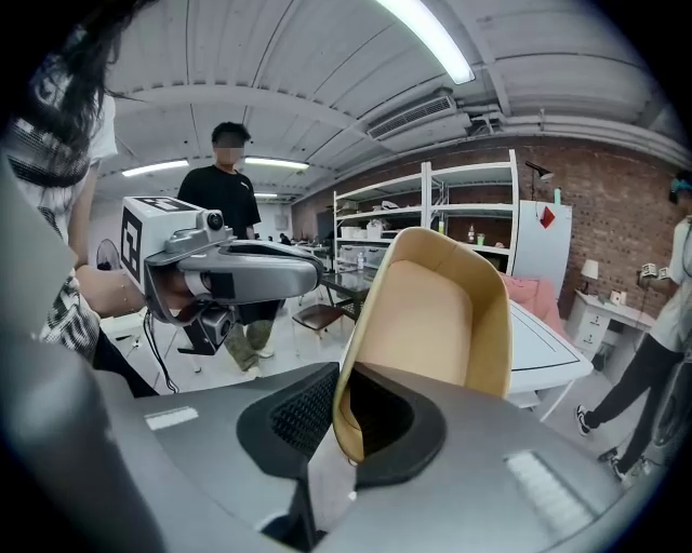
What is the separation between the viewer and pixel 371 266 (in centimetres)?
268.1

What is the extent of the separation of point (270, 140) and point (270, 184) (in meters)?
2.718

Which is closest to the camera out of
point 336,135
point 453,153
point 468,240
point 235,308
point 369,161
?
point 235,308

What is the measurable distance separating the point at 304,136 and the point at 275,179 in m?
2.542

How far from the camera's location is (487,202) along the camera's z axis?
1.665 metres

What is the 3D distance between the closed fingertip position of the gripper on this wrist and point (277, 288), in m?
0.062

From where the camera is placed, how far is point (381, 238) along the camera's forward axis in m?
2.593

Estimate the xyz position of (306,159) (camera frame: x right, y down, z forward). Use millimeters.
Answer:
(-931, -2824, 3255)

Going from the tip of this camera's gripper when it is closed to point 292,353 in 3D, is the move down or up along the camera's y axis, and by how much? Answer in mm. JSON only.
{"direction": "down", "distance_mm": 802}

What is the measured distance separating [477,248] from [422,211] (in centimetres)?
78.9

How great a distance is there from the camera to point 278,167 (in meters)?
3.551

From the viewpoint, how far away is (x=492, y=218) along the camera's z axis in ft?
5.452

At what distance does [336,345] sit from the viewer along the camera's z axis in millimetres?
1934

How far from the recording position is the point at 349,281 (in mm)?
1525

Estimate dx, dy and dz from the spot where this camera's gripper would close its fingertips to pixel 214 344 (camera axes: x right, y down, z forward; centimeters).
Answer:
(-12.8, 1.3, 2.8)

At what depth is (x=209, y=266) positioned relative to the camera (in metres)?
0.097

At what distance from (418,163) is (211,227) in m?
3.216

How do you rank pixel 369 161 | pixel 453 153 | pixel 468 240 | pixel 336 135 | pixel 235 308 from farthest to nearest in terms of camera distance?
pixel 369 161 > pixel 336 135 > pixel 453 153 > pixel 468 240 > pixel 235 308

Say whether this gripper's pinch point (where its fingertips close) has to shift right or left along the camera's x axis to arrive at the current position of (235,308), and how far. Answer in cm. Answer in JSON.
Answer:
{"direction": "left", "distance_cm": 11.8}

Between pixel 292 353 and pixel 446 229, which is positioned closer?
pixel 292 353

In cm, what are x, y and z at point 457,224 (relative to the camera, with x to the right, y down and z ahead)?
(163.8, -82.2, 206.2)

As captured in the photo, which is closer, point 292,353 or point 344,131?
point 292,353

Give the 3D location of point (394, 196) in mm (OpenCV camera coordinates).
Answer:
(899, -1584, 2817)

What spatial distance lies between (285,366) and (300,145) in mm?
3723

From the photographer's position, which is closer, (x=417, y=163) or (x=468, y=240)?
(x=468, y=240)

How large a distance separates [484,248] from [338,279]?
1.561 metres

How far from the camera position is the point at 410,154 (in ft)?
7.760
